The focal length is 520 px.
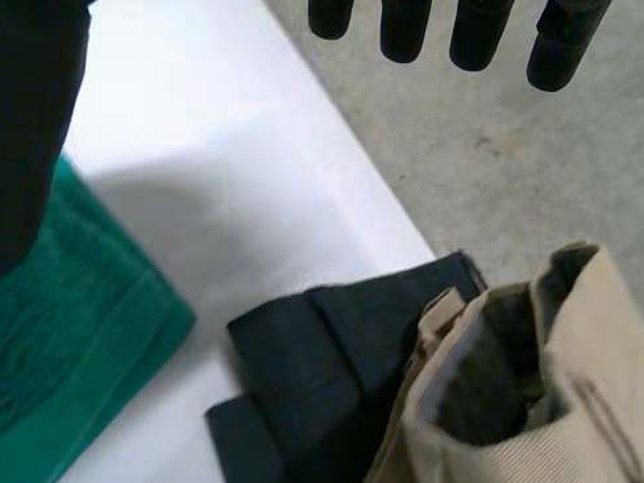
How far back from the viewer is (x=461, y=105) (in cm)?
52.4

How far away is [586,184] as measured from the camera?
505 millimetres

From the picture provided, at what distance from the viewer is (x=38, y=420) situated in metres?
0.139

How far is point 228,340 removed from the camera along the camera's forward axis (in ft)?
0.725

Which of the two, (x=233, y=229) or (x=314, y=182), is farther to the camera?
(x=314, y=182)

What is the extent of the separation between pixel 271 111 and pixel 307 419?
27.2cm

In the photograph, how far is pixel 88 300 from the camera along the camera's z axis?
0.570 feet

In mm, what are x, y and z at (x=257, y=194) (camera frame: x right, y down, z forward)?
(-39, -29, 313)

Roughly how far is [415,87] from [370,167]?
9.3 centimetres

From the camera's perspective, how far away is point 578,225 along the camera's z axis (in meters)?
0.519

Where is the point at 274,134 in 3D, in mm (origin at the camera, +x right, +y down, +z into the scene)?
(-35, -79, 383)

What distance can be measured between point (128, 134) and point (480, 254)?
1.372 ft

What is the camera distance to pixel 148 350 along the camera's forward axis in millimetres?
184

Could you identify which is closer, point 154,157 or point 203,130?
point 154,157

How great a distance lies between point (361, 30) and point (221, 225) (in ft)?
1.163

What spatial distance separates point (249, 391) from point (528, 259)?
422mm

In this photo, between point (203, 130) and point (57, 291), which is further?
point (203, 130)

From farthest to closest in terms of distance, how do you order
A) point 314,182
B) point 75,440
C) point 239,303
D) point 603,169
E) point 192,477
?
point 603,169 > point 314,182 > point 239,303 > point 192,477 > point 75,440

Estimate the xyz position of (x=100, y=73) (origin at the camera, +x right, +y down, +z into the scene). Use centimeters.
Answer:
(-10.9, -8.3, 25.2)

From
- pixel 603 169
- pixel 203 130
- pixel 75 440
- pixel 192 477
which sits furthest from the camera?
pixel 603 169

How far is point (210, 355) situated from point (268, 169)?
0.165 meters

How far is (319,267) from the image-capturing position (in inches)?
12.91

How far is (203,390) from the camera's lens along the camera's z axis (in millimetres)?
195
